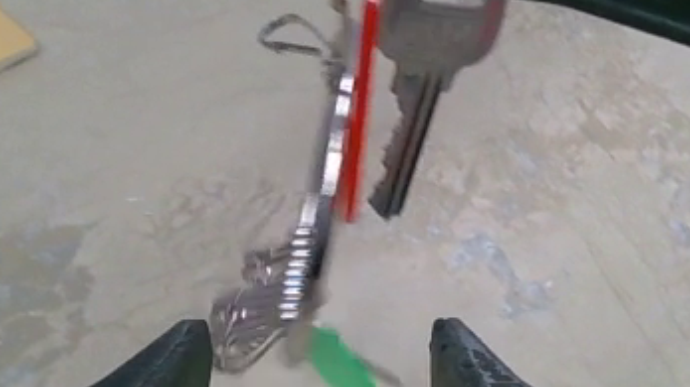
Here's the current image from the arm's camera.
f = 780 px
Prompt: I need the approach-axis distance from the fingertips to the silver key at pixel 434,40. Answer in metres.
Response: 0.026

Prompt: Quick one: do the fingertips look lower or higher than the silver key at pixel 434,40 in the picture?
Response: lower

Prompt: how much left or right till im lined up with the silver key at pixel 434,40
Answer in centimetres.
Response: right: 2.0

